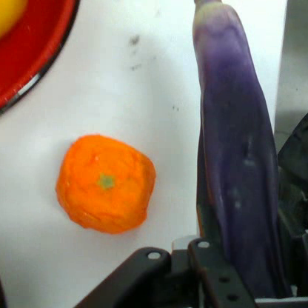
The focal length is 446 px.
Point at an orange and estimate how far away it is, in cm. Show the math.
Pixel: (105, 193)
Endpoints: (59, 172), (151, 196)
Span in pixels = √((151 - 59)² + (196 - 172)²) = 95 px
Actual span ≈ 5.6 cm
Distance from the camera = focal length · actual span / span in pixels = 446 · 5.6 / 95 = 26.3 cm
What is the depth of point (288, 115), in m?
1.32
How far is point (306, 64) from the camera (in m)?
1.36
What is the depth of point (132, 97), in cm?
31.5
